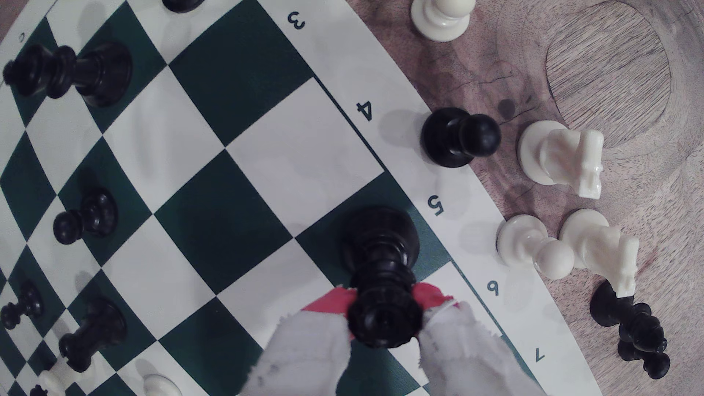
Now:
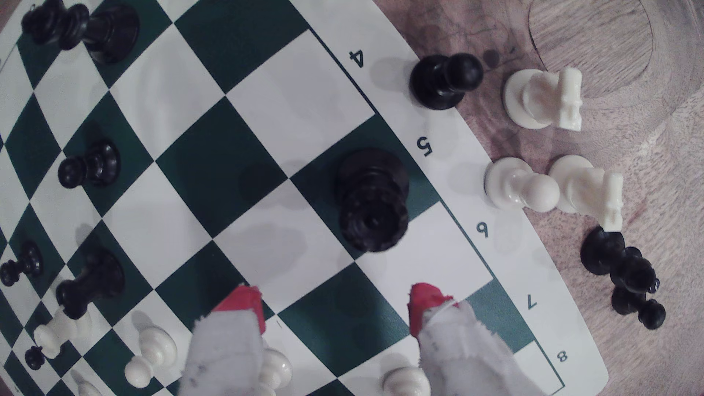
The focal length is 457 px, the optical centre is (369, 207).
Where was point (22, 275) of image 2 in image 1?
[23, 317]
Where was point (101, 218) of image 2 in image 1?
[100, 267]
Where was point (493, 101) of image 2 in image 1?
[507, 155]
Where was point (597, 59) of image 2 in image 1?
[615, 106]
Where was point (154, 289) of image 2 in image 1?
[157, 340]
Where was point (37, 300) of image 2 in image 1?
[39, 339]
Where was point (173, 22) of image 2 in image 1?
[167, 64]
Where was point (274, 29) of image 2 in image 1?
[275, 77]
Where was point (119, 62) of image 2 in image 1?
[112, 105]
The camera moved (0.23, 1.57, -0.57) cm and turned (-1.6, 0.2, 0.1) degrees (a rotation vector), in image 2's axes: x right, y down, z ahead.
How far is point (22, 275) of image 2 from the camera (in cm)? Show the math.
Match in image 1: (23, 317)
Lens distortion: too large to triangulate
Depth by eye: about 16.2 cm
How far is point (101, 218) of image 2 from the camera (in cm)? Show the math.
Match in image 1: (100, 267)
Lens distortion: too large to triangulate
Depth by eye: about 15.4 cm
